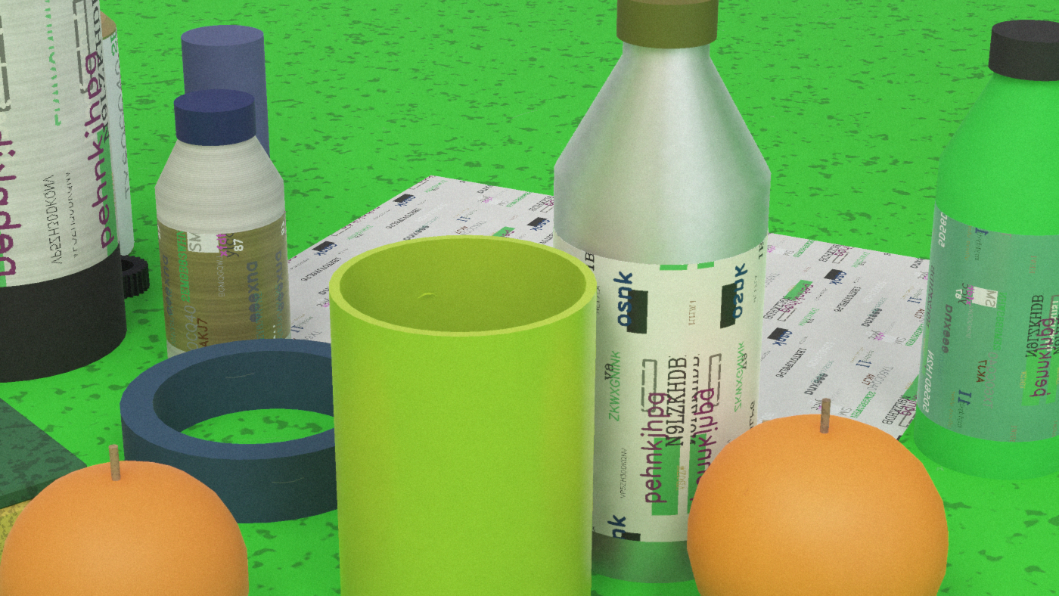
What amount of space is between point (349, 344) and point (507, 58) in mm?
665

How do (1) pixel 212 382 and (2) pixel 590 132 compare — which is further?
(1) pixel 212 382

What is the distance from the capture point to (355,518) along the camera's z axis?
0.544m

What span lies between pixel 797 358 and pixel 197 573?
31.7 centimetres

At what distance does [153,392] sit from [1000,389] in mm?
296

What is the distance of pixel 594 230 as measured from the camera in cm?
55.9

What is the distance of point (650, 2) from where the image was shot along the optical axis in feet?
1.792

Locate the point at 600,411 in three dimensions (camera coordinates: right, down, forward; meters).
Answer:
(0.022, 0.035, 0.580)

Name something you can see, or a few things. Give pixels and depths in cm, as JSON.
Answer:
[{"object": "bottle", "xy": [665, 279], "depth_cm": 55.7}]

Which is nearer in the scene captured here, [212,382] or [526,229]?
[212,382]

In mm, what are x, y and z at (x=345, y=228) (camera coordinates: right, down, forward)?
(-87, -33, 890)

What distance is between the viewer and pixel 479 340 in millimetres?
505

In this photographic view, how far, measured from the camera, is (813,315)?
0.796 meters

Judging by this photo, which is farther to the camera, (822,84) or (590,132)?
(822,84)

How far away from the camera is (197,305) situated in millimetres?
713

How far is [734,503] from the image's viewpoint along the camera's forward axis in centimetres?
53.1

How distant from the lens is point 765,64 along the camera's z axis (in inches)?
45.53

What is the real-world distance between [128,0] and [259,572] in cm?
78.0
